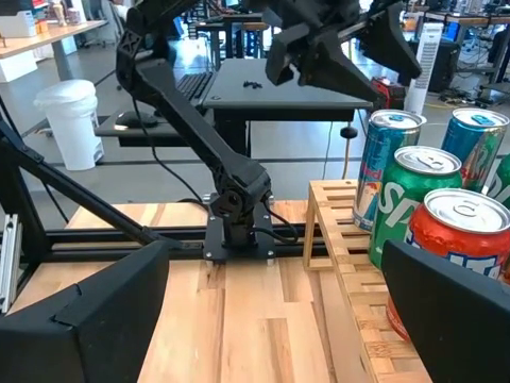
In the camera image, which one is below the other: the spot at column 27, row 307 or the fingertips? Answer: the spot at column 27, row 307
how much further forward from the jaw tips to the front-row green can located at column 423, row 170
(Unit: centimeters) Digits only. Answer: 17.3
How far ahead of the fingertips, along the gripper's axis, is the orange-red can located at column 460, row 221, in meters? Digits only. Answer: 0.106
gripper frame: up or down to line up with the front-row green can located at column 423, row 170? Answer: down
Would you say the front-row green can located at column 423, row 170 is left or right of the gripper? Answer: right
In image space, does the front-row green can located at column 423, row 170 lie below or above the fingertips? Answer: above
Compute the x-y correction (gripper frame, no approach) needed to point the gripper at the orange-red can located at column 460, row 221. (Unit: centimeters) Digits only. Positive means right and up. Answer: 12.9, -4.0
